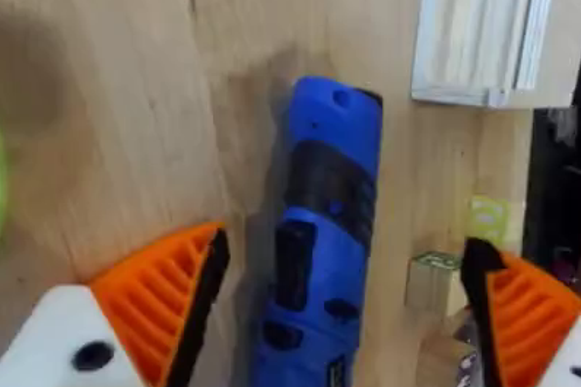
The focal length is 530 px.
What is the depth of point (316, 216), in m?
0.202
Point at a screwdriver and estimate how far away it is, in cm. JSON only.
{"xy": [317, 257], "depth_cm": 20.3}
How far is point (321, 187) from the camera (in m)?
0.202
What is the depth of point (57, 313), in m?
0.162
